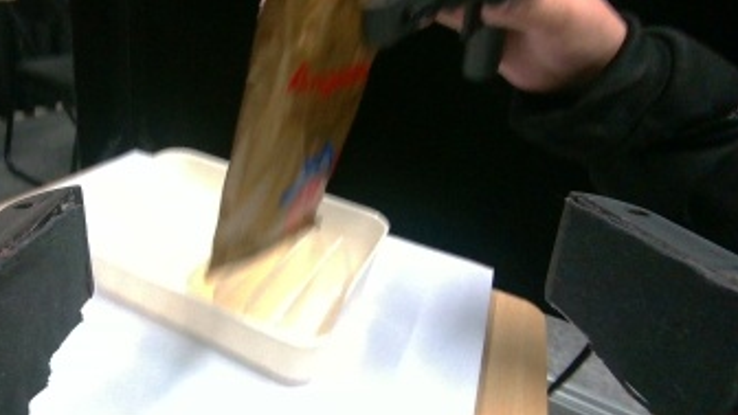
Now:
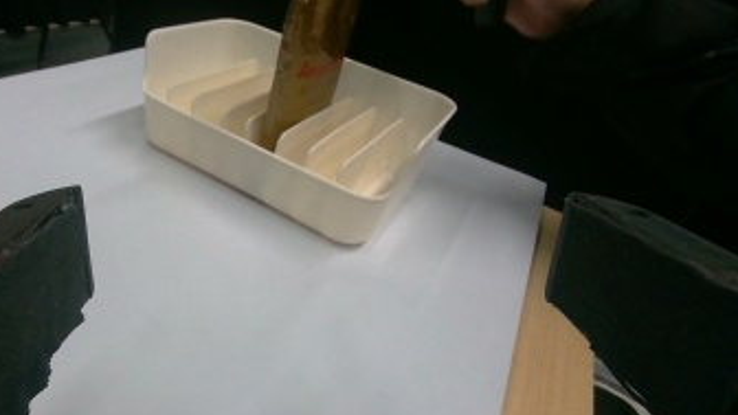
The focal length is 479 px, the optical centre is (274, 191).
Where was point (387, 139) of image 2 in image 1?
[328, 263]
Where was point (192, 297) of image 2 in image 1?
out of view
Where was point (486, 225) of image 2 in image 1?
[436, 330]
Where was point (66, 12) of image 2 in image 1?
[31, 99]
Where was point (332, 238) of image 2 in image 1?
[278, 375]
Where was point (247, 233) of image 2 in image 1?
[198, 385]
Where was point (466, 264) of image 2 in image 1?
[417, 383]
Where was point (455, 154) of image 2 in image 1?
[405, 249]
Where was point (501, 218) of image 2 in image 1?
[451, 319]
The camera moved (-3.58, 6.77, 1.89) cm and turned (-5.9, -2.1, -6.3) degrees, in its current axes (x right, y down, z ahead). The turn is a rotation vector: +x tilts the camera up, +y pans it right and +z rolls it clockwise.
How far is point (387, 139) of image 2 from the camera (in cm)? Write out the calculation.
In image 1: (328, 263)
Lens distortion: small
Without the rotation = (328, 263) rotated by (5.9, 2.1, 6.3) degrees = (340, 220)
Disparity in y = 220 - 139 = 81 px
Pixels from centre = 220 - 191 = 29 px
Depth = (focal length * move down - pixels from centre * move ahead) / disparity = (479 * 6.77 - 29 * 1.89) / 81 = (3242.83 - 54.81) / 81 = 3188.02 / 81 = 39.4 cm
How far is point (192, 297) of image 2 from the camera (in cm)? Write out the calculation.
In image 1: out of view, so can't triangulate
Depth ~ 28.1 cm
